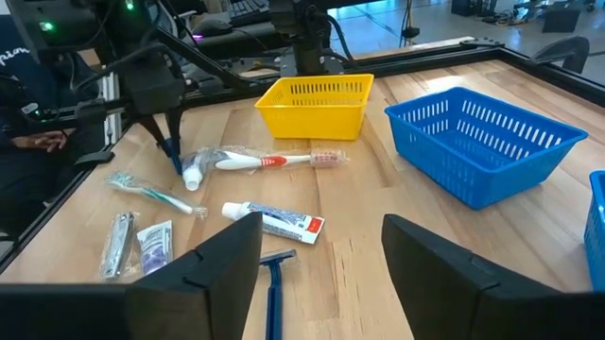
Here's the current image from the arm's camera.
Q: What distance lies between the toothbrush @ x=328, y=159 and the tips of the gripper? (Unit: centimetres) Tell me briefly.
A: Around 26.6 cm to the toothbrush @ x=328, y=159.
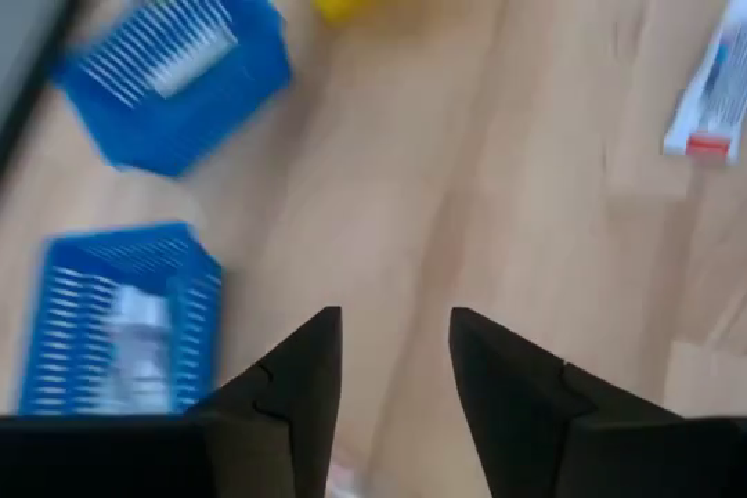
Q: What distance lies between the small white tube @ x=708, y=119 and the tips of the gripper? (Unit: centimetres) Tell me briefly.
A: Around 25.8 cm to the small white tube @ x=708, y=119.
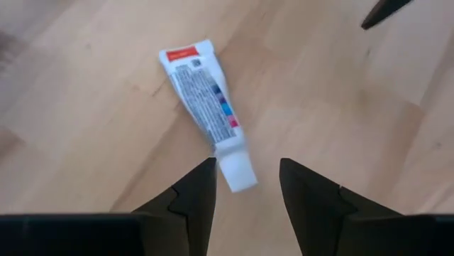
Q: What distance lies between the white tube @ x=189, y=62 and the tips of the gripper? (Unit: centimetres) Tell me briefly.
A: Around 8.1 cm to the white tube @ x=189, y=62.
